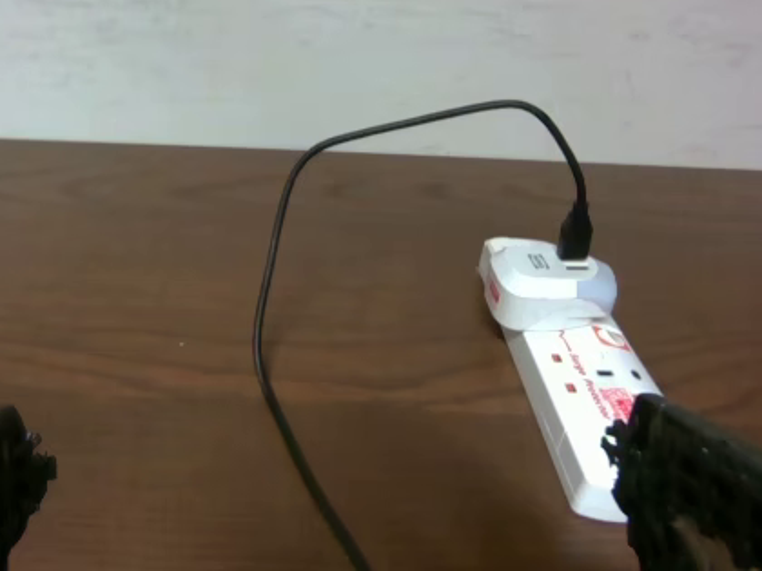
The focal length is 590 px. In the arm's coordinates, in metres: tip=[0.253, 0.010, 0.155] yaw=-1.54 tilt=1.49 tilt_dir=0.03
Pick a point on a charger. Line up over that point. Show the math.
Charger: at (548, 287)
Going straight down, the gripper lands: below the picture
Error right in the picture ≈ 0.129 m
Error up in the picture ≈ 0.207 m
Picture right, in the arm's axes = (cos(yaw), sin(yaw)) = (cos(-1.54), sin(-1.54)) = (0.031, -1.000)
Picture up, in the arm's axes = (-sin(yaw), cos(yaw)) = (1.000, 0.031)
Move = error right × picture right + error up × picture up = 0.129 × (0.031, -1.000) + 0.207 × (1.000, 0.031) = (0.211, -0.123) m
Goal = tip + move = (0.253, 0.010) + (0.211, -0.123) = (0.464, -0.113) m
Distance to move = √(0.211² + (-0.123)²) = 0.244 m
Lined up already (within 0.02 m)? 0.244 ≥ 0.02, so no
